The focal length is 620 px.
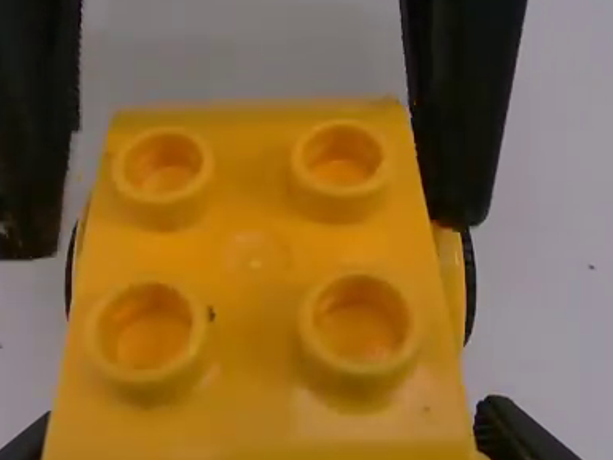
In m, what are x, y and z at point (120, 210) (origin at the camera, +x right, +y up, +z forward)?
(-0.017, 0.002, 0.057)

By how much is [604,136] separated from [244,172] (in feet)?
0.363

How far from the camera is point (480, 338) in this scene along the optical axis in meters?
0.115

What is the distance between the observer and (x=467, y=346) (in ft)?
0.373

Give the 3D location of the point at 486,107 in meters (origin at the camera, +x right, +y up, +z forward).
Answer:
(0.022, 0.015, 0.075)

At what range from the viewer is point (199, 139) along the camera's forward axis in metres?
0.060

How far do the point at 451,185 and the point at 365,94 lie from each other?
2.85 inches

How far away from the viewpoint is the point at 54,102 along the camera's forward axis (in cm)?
8.5

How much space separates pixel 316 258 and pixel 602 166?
106 mm

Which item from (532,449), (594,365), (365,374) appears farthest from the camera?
(594,365)

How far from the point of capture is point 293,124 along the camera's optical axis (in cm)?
6.5

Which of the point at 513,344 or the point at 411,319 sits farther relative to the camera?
the point at 513,344

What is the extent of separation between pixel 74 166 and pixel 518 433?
0.105 meters

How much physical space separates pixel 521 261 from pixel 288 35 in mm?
82

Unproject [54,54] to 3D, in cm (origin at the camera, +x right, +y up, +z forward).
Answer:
(-3.6, 2.5, 8.6)

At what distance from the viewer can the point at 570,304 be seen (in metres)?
0.119

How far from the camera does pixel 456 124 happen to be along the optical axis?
7.6 centimetres

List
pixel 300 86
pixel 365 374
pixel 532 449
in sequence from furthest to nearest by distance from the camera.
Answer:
pixel 300 86
pixel 532 449
pixel 365 374

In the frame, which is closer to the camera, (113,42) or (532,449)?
(532,449)

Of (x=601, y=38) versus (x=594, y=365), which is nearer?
(x=594, y=365)

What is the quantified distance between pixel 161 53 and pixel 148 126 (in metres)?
0.103

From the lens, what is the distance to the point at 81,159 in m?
0.136

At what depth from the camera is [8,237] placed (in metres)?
0.079
